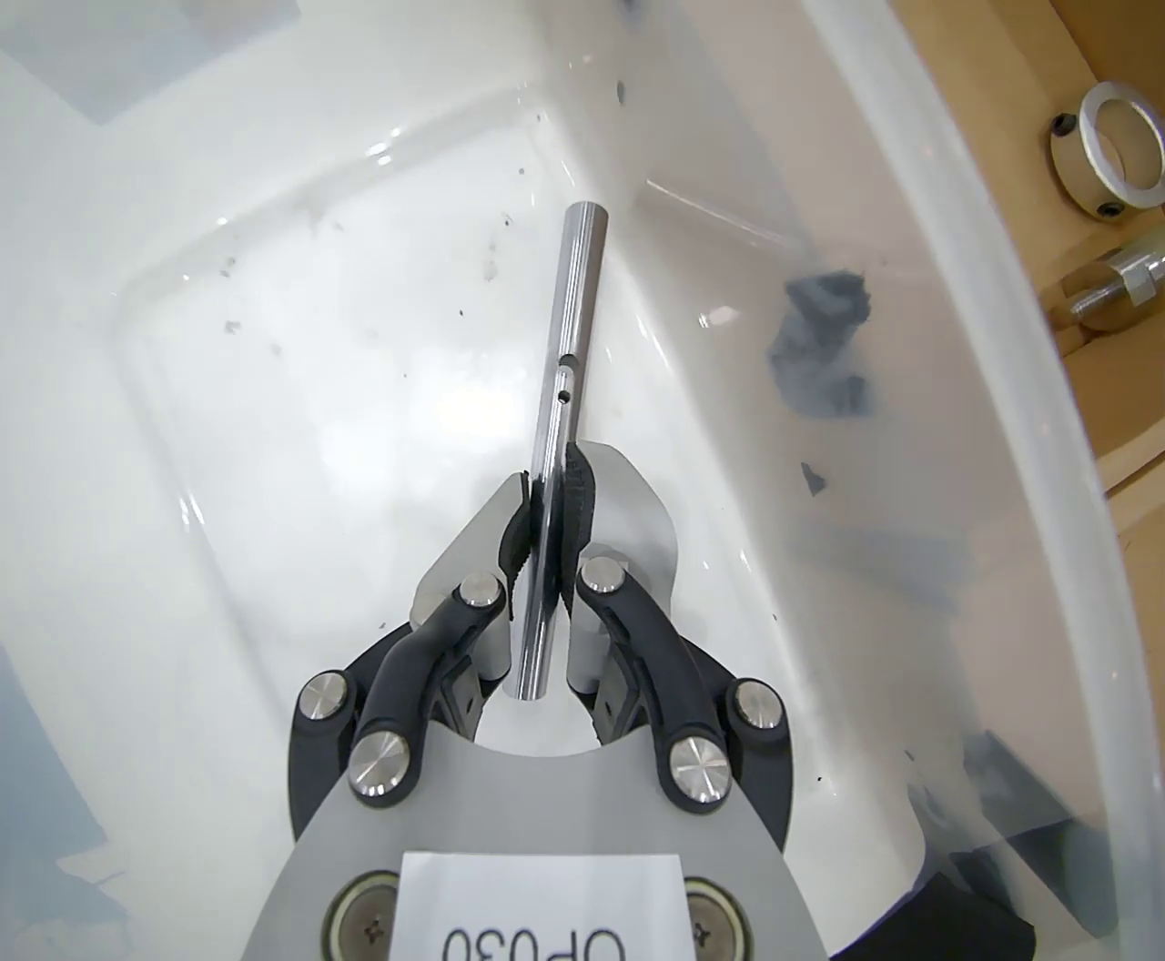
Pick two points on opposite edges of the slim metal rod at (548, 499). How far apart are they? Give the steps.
True span ~ 15.5 cm
Edges: (523, 699), (587, 202)
Apparent span = sqrt((587 - 523)**2 + (699 - 202)**2) = 501 px
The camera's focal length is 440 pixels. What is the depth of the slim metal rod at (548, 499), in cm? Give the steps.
Depth = focal length * true span / apparent span = 440 * 15.5 / 501 = 13.6 cm
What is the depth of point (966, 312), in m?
0.053
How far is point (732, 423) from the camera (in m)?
0.133
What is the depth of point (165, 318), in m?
0.151
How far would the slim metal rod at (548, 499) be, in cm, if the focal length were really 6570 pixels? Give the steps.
Depth = focal length * true span / apparent span = 6570 * 15.5 / 501 = 203.3 cm
